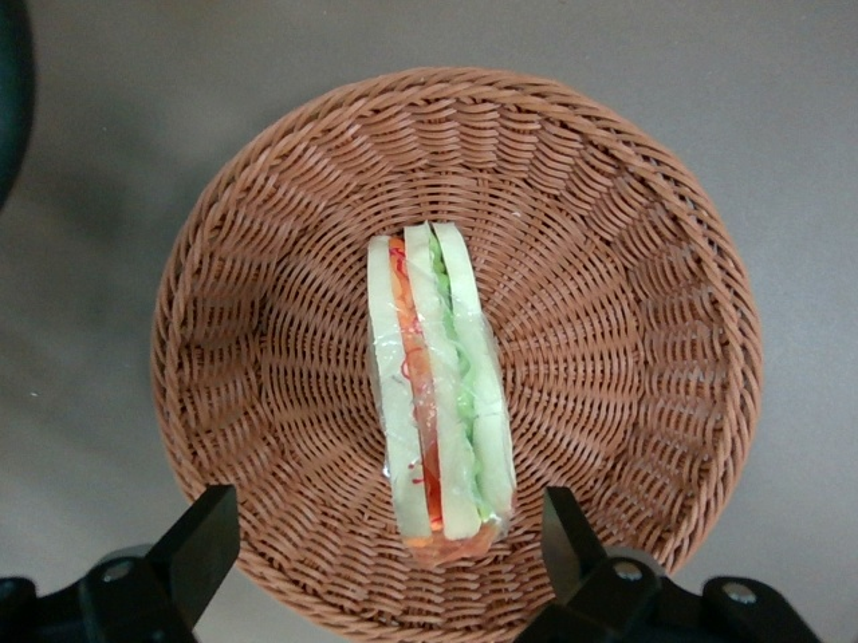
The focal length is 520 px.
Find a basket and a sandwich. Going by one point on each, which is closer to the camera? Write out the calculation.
Basket: at (617, 348), depth: about 27.8 cm
Sandwich: at (439, 389), depth: about 20.5 cm
Compare the depths: 20.5 < 27.8
Closer to the camera: sandwich
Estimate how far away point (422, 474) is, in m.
0.188
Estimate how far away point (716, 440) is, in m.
0.244
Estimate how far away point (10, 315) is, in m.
0.316
